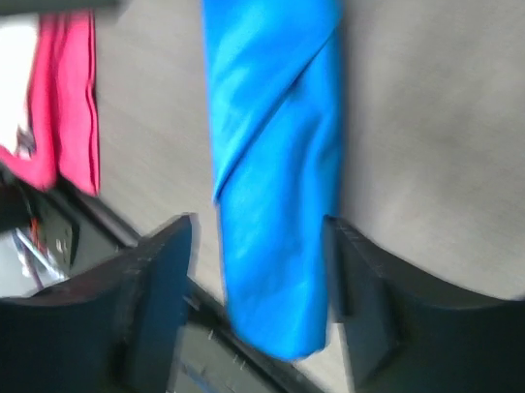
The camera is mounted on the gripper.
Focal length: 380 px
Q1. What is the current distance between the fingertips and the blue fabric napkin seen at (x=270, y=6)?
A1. around 11.5 cm

